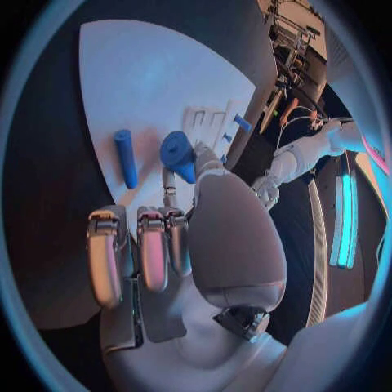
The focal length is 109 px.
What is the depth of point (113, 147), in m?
0.083
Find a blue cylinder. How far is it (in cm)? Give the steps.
Pixel: (126, 158)
Endpoints: (121, 130), (130, 189)
Apparent size = sqrt((130 - 121)**2 + (189 - 130)**2) = 60 px
Actual size ~ 5.1 cm
Distance = focal length * actual size / apparent size = 109 * 5.1 / 60 = 9.3 cm
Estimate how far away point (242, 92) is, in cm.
19.8
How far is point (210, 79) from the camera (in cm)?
11.7
